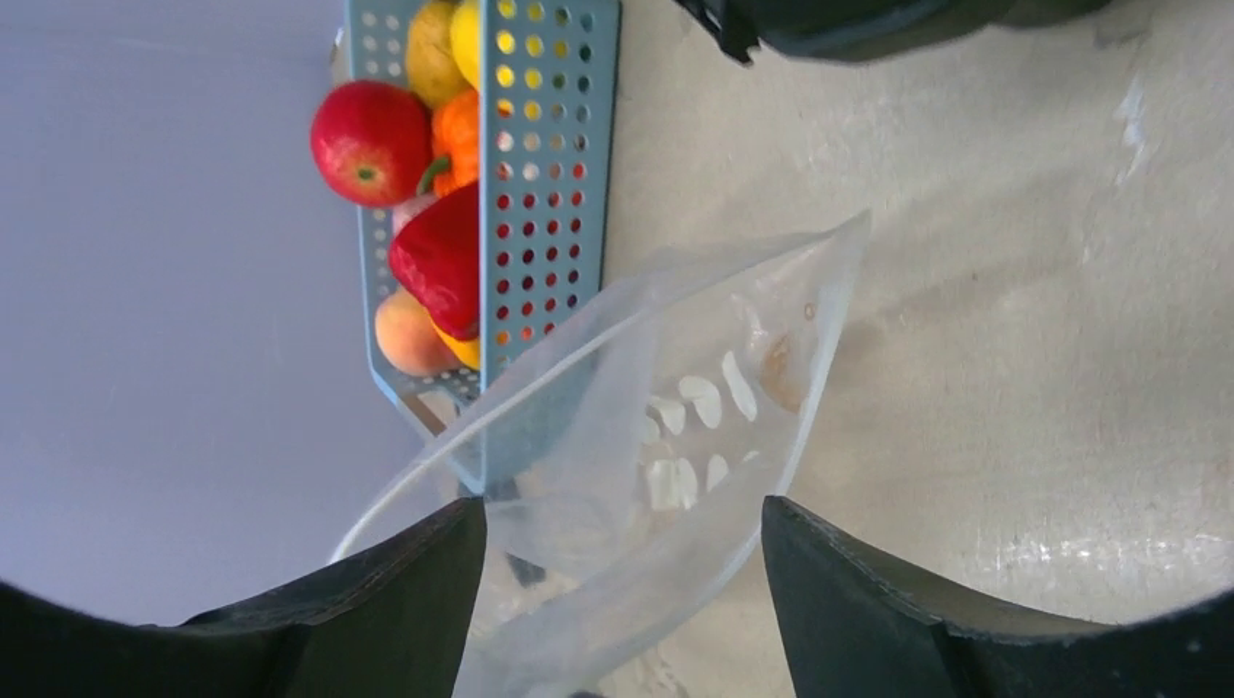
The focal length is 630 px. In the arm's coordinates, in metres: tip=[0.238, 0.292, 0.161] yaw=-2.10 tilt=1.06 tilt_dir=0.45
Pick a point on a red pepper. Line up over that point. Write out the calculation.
Red pepper: at (434, 247)
Where the gripper would land: (956, 401)
Gap right in the picture ~ -0.223 m
Gap up in the picture ~ 0.049 m
Picture right, in the arm's axes = (cos(yaw), sin(yaw)) = (cos(-2.10), sin(-2.10)) = (-0.505, -0.863)
Picture up, in the arm's axes = (-sin(yaw), cos(yaw)) = (0.863, -0.505)
Move = gap right * picture right + gap up * picture up = -0.223 * (-0.505, -0.863) + 0.049 * (0.863, -0.505) = (0.155, 0.168) m
Target = tip + move = (0.238, 0.292) + (0.155, 0.168) = (0.393, 0.460) m
Length of the move = sqrt(0.155**2 + 0.168**2) = 0.229 m
Lined up already (within 0.02 m)? 0.229 >= 0.02, so no
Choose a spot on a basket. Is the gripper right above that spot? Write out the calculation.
Basket: at (550, 37)
Where the gripper would land: (956, 401)
Gap right in the picture ~ -0.183 m
Gap up in the picture ~ 0.151 m
Picture right, in the arm's axes = (cos(yaw), sin(yaw)) = (cos(-2.10), sin(-2.10)) = (-0.505, -0.863)
Picture up, in the arm's axes = (-sin(yaw), cos(yaw)) = (0.863, -0.505)
Move = gap right * picture right + gap up * picture up = -0.183 * (-0.505, -0.863) + 0.151 * (0.863, -0.505) = (0.223, 0.082) m
Target = tip + move = (0.238, 0.292) + (0.223, 0.082) = (0.461, 0.374) m
Length of the move = sqrt(0.223**2 + 0.082**2) = 0.238 m
Lined up (within 0.02 m)? 0.238 >= 0.02, so no
